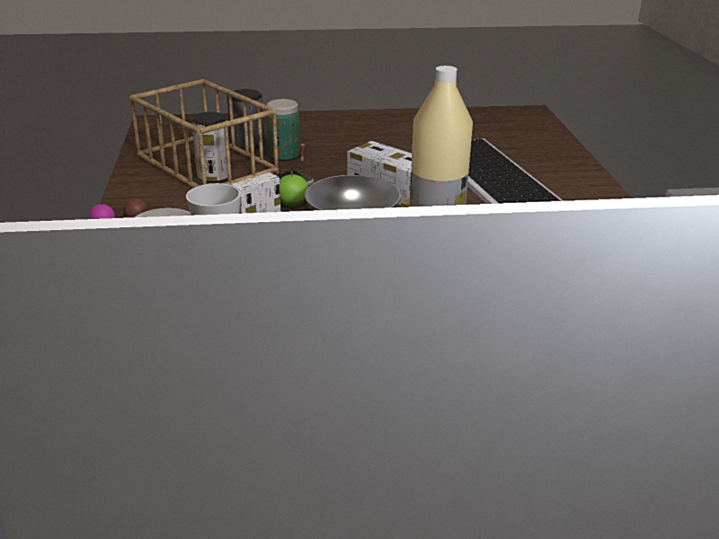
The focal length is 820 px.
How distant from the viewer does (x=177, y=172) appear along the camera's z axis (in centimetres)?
158.2

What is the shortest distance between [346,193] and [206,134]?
28.8 centimetres

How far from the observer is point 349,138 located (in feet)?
5.870

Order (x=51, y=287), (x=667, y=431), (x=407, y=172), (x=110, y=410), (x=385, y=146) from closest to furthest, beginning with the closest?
(x=51, y=287) < (x=110, y=410) < (x=667, y=431) < (x=407, y=172) < (x=385, y=146)

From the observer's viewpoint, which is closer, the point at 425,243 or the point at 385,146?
the point at 425,243

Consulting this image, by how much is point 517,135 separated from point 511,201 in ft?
1.273

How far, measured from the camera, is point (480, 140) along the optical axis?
5.714 ft

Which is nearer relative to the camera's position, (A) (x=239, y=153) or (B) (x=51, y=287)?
(B) (x=51, y=287)

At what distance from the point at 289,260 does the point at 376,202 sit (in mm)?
678

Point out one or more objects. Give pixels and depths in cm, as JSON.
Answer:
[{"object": "can", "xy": [210, 147], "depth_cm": 154.0}, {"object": "ball", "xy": [134, 207], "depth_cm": 139.9}, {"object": "jar", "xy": [284, 129], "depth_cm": 163.6}, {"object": "bottle", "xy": [441, 145], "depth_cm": 118.8}]

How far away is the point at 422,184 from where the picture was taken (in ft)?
4.034

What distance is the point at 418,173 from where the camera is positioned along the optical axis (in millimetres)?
1229

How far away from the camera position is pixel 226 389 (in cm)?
88.2

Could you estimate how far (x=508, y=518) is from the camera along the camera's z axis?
1.031m

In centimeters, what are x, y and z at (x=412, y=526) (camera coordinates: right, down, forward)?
(6.7, 32.1, 102.0)

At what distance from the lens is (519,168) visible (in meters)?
1.620

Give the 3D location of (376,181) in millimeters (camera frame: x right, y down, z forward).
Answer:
(30, -160, 1478)

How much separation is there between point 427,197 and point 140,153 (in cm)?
71.6
